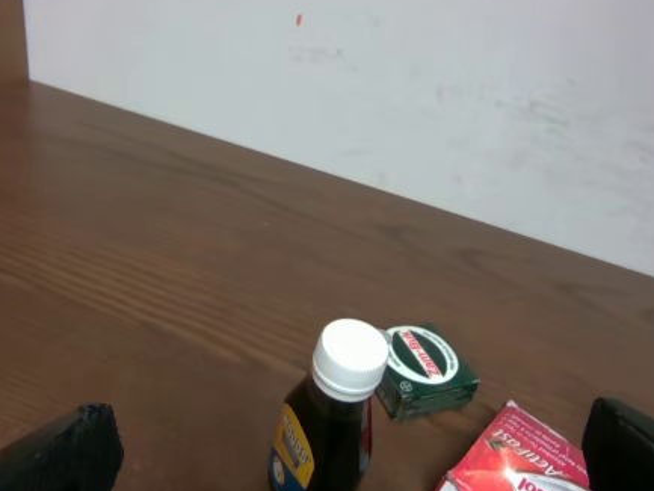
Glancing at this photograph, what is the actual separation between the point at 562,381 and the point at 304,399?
0.269 meters

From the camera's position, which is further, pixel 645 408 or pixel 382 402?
pixel 645 408

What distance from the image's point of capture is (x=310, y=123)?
0.602m

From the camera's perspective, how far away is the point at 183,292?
377mm

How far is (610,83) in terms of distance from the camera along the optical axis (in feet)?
1.639

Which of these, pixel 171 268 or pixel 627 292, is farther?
pixel 627 292

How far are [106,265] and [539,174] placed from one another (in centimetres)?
46.3

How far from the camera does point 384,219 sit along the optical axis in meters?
0.554

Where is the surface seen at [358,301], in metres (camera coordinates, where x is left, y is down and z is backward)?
(-0.027, 0.048, -0.416)

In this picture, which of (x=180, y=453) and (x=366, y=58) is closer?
(x=180, y=453)

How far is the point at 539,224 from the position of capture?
586 mm

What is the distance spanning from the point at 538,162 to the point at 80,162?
0.497 meters

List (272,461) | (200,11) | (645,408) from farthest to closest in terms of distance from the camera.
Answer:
(200,11), (645,408), (272,461)

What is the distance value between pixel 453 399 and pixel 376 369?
15.9 cm

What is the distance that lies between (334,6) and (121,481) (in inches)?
19.24

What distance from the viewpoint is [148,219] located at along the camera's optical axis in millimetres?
450

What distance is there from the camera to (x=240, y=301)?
38.3 centimetres

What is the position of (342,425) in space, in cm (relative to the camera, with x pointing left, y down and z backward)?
(-0.6, 7.5, -20.2)

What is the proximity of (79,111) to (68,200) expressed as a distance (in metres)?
0.228

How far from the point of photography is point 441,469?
29.1 centimetres

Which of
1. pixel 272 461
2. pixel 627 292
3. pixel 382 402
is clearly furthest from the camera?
pixel 627 292

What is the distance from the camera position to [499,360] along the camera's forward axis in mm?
390

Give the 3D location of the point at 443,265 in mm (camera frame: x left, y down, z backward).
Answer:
(-119, 20, -497)
